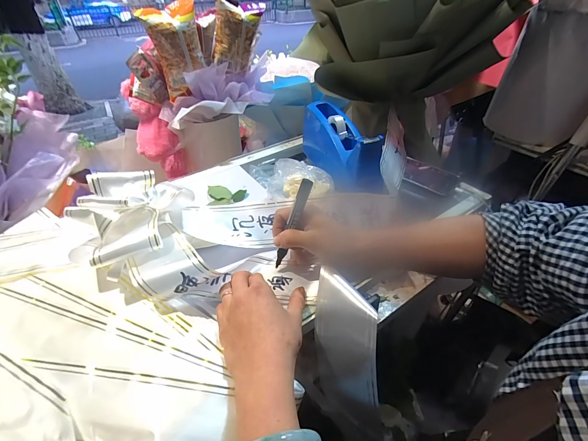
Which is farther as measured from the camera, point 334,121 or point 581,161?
point 581,161

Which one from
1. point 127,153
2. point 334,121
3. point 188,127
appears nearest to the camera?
point 334,121

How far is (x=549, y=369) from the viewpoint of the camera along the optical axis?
0.755 ft

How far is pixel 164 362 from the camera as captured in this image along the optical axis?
0.868 feet

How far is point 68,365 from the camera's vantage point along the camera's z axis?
274 millimetres

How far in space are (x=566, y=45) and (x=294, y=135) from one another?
79.9 cm

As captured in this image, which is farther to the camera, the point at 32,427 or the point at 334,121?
the point at 334,121

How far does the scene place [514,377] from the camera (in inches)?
11.07

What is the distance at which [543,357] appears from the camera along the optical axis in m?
0.235

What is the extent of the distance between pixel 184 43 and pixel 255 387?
2.521ft

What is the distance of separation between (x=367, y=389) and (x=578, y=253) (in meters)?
0.250

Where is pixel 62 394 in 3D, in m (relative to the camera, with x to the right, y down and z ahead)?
(-0.210, 0.157, 0.256)

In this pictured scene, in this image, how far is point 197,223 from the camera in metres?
0.392

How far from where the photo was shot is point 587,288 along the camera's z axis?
0.763ft

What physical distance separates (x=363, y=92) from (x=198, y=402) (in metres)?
0.701

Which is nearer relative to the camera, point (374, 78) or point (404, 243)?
point (404, 243)

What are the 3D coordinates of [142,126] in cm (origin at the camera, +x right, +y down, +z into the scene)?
(-46.1, -28.6, 86.0)

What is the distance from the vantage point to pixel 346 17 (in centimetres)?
55.9

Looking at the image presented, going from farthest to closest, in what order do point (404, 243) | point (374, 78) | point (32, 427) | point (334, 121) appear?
point (374, 78), point (334, 121), point (404, 243), point (32, 427)

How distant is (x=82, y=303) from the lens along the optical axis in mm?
323

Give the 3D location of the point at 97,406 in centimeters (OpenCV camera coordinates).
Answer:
(-17.2, 16.3, 24.7)

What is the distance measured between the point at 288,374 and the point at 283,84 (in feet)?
2.847

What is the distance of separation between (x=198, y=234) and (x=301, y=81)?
714mm
